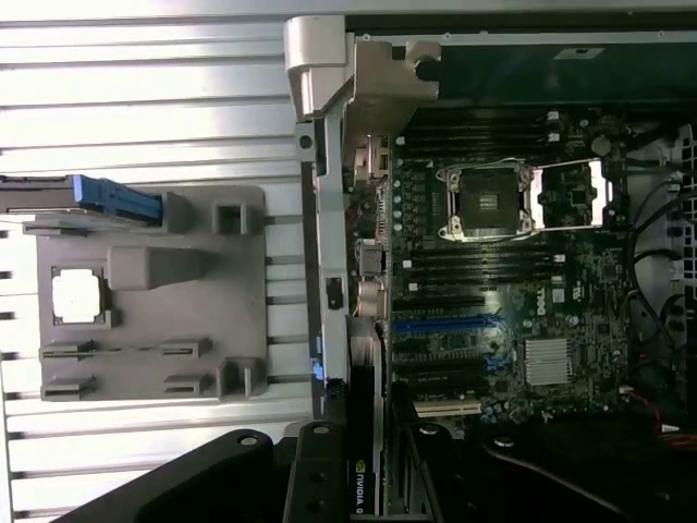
Which has the lower depth value, the spot at pixel 34,267 or the spot at pixel 607,48? Format: JSON Answer: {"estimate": "spot at pixel 607,48"}
Using depth, how far is the spot at pixel 51,98 from the spot at pixel 548,187 (cm)? Format: JSON Answer: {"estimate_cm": 49.5}
So how far away from us is the spot at pixel 51,98 in this picture (cm)? Format: JSON Answer: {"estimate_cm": 41.5}
